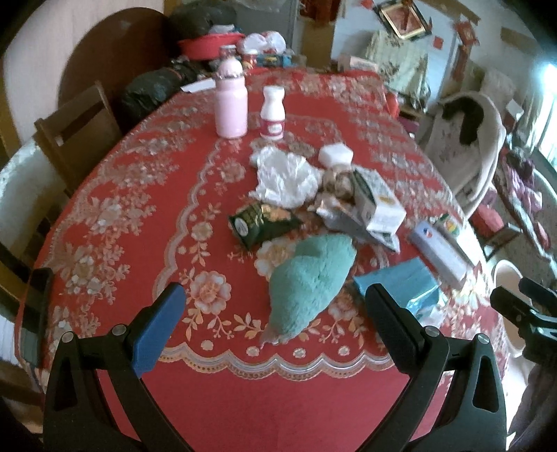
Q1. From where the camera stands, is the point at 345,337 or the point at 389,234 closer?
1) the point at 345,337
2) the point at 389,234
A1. 1

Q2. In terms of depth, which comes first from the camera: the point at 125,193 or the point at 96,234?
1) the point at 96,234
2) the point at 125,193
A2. 1

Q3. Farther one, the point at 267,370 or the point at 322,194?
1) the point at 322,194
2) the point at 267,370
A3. 1

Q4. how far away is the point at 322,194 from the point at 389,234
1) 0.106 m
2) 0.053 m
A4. 1

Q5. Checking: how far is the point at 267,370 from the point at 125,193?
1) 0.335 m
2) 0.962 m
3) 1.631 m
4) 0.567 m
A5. 1

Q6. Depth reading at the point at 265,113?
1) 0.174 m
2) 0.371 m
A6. 2

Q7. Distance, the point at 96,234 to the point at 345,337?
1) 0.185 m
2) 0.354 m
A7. 2

